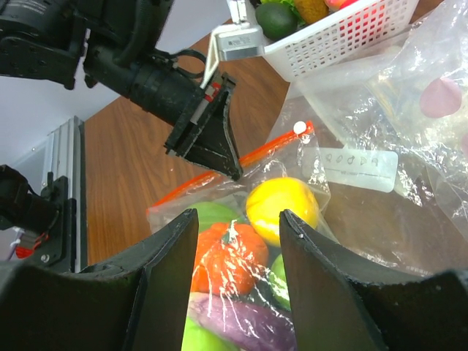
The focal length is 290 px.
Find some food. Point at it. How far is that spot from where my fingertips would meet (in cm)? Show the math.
Where the fingertips would meet: pixel (237, 214), depth ≈ 14.9 cm
Food: pixel (276, 195), depth ≈ 29.9 cm
Ahead = object depth − fingertip depth = 29.9 − 14.9 = 15.0 cm
Right of the fingertips ≈ 4.0 cm
Down from the fingertips ≈ -0.2 cm
Distance = √(ahead² + right² + down²) = √(15.0² + 4.0² + (-0.2)²) = 15.5 cm
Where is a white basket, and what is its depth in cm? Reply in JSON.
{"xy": [366, 22], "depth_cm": 37.0}
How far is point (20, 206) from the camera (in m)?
0.476
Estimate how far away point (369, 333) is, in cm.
5.3
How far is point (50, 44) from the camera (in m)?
0.237
